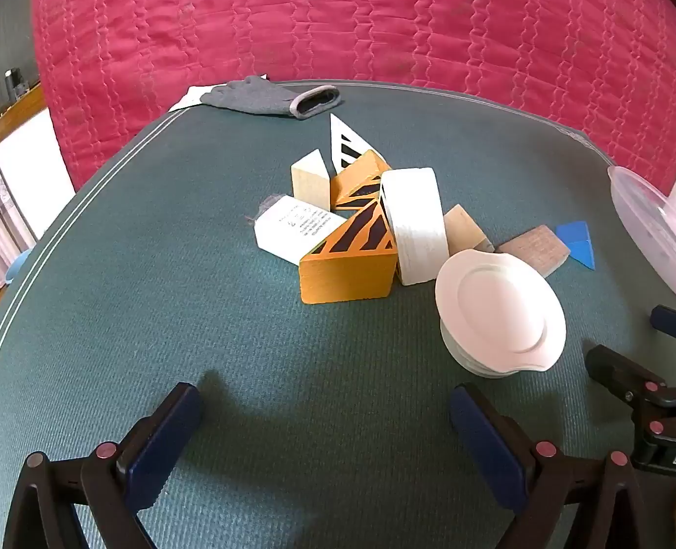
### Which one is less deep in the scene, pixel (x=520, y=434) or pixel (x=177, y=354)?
Closer: pixel (x=520, y=434)

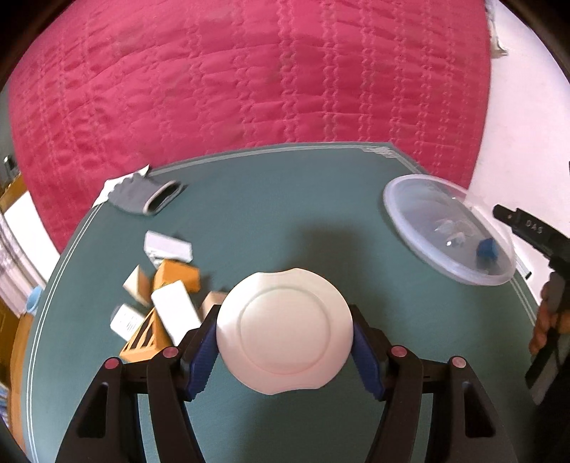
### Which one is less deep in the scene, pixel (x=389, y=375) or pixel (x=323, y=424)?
Closer: pixel (x=389, y=375)

